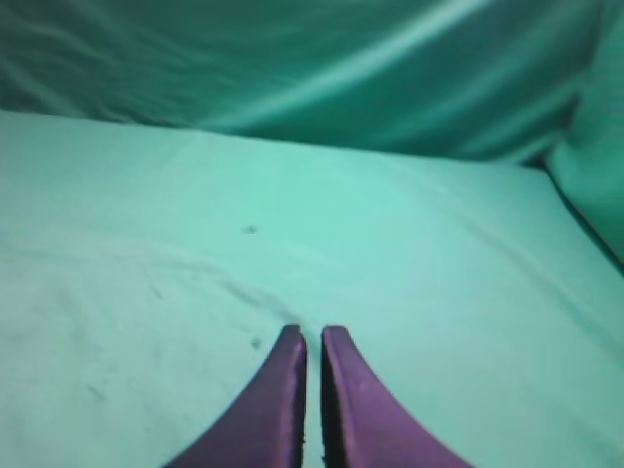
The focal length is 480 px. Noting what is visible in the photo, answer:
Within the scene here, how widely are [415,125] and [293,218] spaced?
250 millimetres

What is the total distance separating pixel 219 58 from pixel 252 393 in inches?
25.97

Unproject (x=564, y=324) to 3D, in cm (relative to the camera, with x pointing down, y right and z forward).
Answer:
(8.7, 20.2, 39.0)

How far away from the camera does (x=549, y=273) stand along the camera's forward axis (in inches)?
17.54

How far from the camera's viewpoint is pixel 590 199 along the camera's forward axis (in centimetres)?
50.5

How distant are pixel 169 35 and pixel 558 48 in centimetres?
50.7

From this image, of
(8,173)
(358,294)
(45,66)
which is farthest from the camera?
(45,66)

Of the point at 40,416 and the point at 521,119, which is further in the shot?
the point at 521,119

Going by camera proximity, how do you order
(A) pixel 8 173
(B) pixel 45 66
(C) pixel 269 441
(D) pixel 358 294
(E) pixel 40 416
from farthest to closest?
(B) pixel 45 66 > (A) pixel 8 173 > (D) pixel 358 294 > (E) pixel 40 416 > (C) pixel 269 441

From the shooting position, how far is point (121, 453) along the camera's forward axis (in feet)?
0.915

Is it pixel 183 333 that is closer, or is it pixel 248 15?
pixel 183 333

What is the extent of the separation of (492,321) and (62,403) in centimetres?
31.8

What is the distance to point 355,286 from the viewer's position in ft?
1.384

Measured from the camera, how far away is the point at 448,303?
16.01 inches

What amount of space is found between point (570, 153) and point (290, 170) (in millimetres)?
339

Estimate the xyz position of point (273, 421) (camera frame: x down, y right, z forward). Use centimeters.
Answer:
(3.2, -0.6, 7.5)

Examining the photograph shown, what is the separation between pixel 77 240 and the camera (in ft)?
1.513

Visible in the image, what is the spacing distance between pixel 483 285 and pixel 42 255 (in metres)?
0.399

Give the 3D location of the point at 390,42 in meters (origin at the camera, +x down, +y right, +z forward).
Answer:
(-0.221, 0.097, 0.610)

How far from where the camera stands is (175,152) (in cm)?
64.0

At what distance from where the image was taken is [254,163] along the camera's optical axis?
621 mm

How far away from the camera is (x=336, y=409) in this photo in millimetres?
82

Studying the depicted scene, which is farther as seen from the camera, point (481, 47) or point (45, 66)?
point (45, 66)
